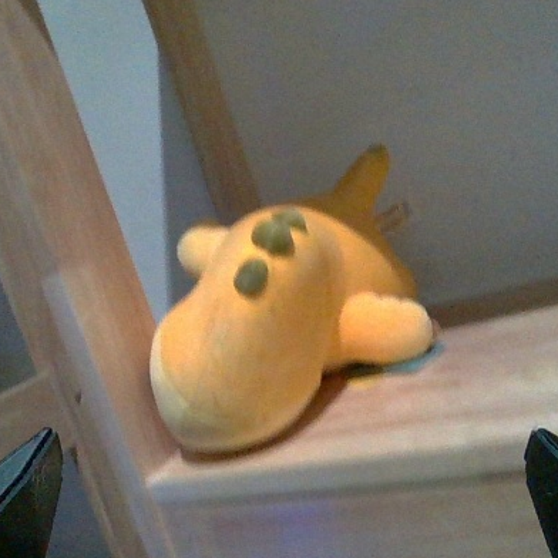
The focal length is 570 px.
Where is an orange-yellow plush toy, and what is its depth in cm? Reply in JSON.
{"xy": [272, 325], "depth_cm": 29.4}
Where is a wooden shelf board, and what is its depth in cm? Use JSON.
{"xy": [557, 389], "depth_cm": 27.4}
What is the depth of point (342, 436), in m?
0.300
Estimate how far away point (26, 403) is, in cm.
58.5
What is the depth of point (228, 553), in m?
0.331
